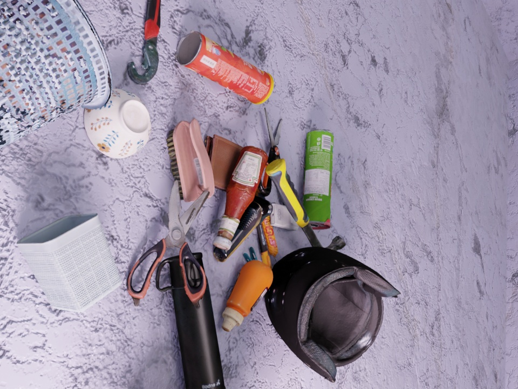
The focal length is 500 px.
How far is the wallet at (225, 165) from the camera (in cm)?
99.1
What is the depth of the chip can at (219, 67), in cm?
99.0
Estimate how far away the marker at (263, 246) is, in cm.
105.6
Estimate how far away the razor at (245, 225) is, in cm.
98.9
